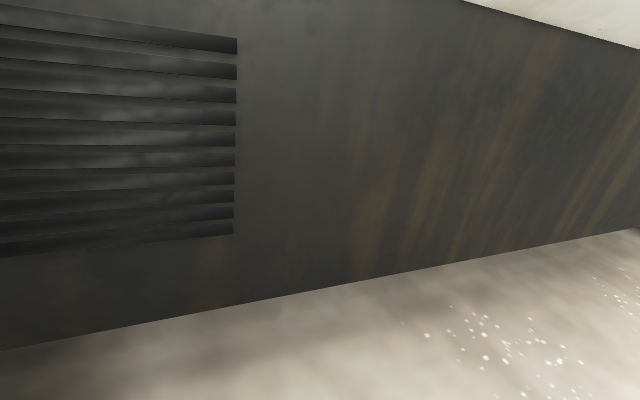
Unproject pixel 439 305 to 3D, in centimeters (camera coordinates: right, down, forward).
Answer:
(24.9, 22.0, 64.9)

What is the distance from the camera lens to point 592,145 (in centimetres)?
68.6

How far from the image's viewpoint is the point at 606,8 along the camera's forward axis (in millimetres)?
449

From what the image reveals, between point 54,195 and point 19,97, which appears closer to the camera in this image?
point 19,97

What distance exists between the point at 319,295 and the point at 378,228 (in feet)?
0.637

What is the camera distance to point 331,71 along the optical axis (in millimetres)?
379

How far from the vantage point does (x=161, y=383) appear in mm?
432

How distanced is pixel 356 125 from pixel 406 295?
407mm

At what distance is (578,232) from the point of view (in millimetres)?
868

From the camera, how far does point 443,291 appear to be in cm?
69.1

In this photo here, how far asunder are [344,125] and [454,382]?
1.438 feet

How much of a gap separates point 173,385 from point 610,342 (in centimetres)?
80.9

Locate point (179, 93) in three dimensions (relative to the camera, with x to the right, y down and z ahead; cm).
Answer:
(-14.6, -11.0, 32.3)

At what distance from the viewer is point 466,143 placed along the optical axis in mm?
529

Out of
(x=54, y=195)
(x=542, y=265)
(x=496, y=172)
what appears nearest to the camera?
(x=54, y=195)

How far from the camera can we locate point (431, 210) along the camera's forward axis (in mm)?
575

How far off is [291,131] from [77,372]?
17.38 inches

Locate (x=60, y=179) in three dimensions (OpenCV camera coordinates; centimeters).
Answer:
(-26.6, -2.1, 31.9)

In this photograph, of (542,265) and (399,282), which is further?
(542,265)

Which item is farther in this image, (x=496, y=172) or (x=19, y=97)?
(x=496, y=172)

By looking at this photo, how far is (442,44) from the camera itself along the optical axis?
1.383 ft

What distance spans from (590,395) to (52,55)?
0.845 meters

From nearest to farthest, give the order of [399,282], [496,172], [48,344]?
[48,344]
[496,172]
[399,282]
